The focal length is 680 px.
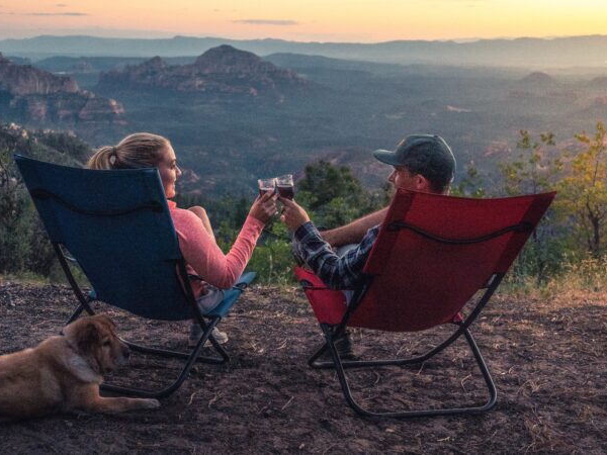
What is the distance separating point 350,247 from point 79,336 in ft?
4.27

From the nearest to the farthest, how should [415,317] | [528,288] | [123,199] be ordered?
1. [123,199]
2. [415,317]
3. [528,288]

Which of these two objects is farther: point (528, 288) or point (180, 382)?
point (528, 288)

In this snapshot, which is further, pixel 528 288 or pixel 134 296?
pixel 528 288

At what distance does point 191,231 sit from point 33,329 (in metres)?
1.65

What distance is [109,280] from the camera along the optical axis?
301cm

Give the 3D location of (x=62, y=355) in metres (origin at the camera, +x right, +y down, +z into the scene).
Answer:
(-0.92, 0.49, 2.57)

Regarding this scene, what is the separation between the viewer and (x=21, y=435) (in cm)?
239

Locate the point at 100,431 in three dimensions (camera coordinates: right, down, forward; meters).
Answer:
(-0.76, 0.76, 2.53)

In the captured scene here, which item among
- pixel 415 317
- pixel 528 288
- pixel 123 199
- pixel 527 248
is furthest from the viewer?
pixel 527 248

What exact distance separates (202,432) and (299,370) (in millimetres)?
893

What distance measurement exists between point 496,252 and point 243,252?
1.08 meters

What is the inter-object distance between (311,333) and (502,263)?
1510 millimetres

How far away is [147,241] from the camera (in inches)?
107

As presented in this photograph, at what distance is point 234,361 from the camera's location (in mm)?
3537

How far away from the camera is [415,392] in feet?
10.7

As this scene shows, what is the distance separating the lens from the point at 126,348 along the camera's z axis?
2.76 meters

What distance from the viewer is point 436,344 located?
4.07 metres

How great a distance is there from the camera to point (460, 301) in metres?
3.06

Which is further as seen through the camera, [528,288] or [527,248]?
[527,248]

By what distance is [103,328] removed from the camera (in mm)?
2679

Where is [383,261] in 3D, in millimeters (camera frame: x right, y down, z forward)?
(322, 136, 2744)

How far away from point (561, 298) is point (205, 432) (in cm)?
341
